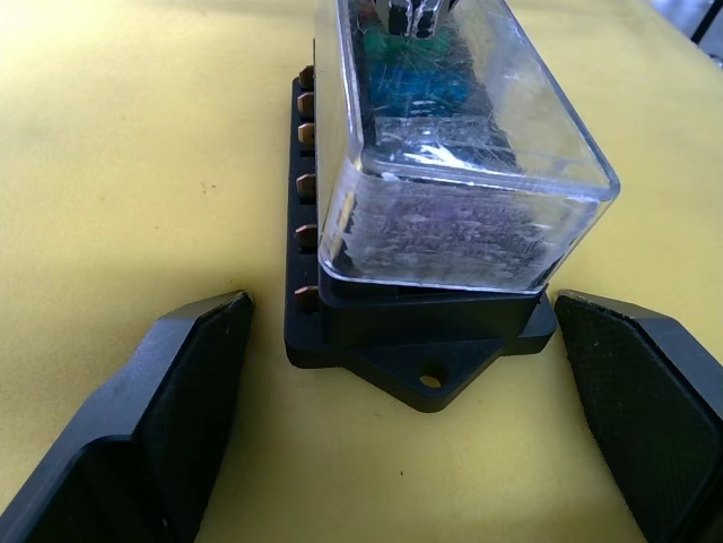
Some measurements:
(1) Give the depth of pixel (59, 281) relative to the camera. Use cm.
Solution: Around 10.1cm
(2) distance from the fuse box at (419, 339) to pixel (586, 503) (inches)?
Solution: Around 1.7in
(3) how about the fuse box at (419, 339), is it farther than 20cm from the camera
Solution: No
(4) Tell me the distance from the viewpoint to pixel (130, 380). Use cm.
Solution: Around 6.3cm
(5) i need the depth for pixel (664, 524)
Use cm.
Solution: Around 6.6cm
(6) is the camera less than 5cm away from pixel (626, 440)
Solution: No
